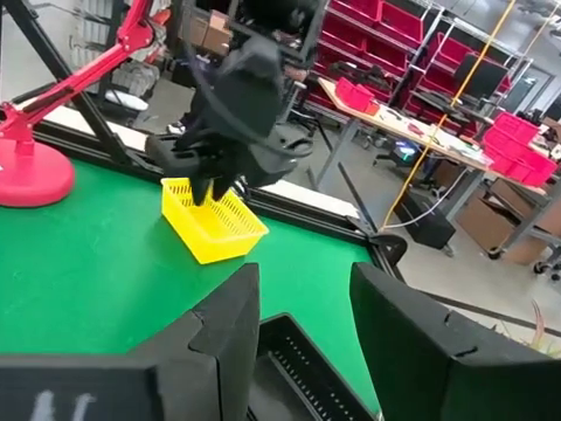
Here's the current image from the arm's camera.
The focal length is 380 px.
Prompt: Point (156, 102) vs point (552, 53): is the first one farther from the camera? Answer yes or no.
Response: No.

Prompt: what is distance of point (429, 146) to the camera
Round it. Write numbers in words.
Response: Two hundred forty-nine centimetres.

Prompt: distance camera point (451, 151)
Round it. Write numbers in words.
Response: Two hundred fifty-seven centimetres.

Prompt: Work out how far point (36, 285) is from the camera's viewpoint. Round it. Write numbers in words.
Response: Forty centimetres.

